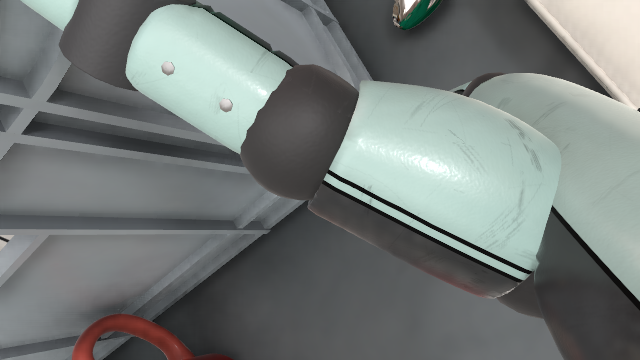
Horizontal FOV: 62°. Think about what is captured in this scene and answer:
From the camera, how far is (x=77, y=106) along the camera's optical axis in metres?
0.154

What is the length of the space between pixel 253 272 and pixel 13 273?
0.138 meters

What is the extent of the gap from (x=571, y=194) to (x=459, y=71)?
0.666ft

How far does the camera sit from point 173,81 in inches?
3.20

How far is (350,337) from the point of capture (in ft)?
0.956

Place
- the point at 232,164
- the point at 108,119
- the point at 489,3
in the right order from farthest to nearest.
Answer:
the point at 489,3 > the point at 232,164 > the point at 108,119

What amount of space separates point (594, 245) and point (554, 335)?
15 mm

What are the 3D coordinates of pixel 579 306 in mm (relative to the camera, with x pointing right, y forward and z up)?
(33, 68, -16)

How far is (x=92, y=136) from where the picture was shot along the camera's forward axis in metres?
0.174

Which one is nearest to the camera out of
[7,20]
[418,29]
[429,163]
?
[429,163]

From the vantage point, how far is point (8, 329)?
0.283 meters

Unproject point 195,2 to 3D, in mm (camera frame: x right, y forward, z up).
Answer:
(-20, 87, 29)

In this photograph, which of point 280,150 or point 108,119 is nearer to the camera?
point 280,150

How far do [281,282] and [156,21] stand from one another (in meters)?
0.256

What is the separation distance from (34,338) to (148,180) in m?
0.164

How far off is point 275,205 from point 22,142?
159mm

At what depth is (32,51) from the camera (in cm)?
13.8

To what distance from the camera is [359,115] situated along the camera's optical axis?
8.0 cm

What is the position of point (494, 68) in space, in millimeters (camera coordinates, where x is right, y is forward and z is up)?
(85, 258, 54)

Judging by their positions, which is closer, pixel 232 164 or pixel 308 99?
pixel 308 99

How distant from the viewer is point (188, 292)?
1.200ft

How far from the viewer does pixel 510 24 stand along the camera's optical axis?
0.839ft

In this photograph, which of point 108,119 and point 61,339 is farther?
point 61,339
